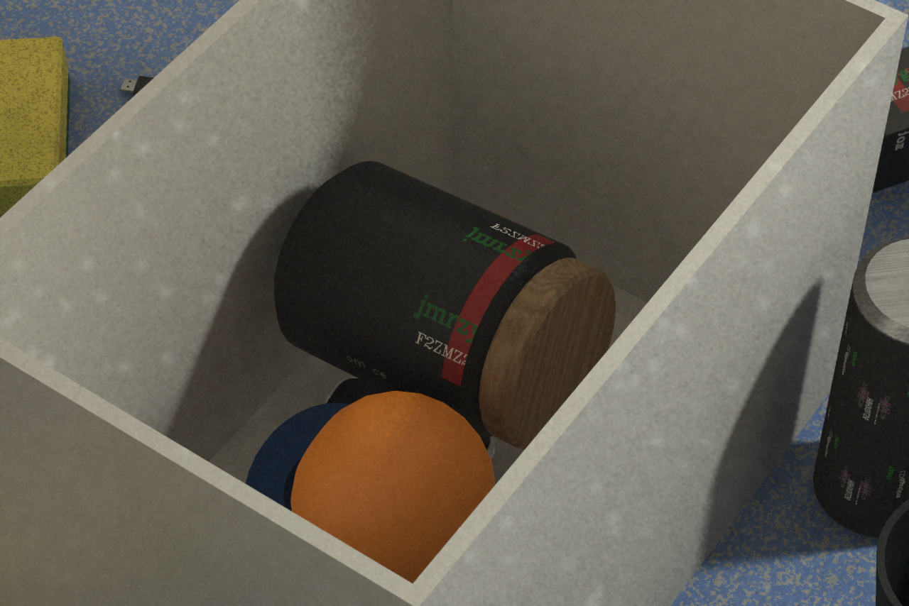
Depth-wise, of the surface at (447, 186) and the jar located at (441, 300), the nearer is the jar located at (441, 300).
Out of the surface at (76, 236) and the surface at (902, 64), the one further from the camera is the surface at (902, 64).
Looking through the camera, the surface at (897, 107) is about 41 in away.
The distance separating the surface at (123, 282) and the surface at (76, 236) is roughly 2 in.
From the lens, the surface at (123, 282) is about 33 in away.
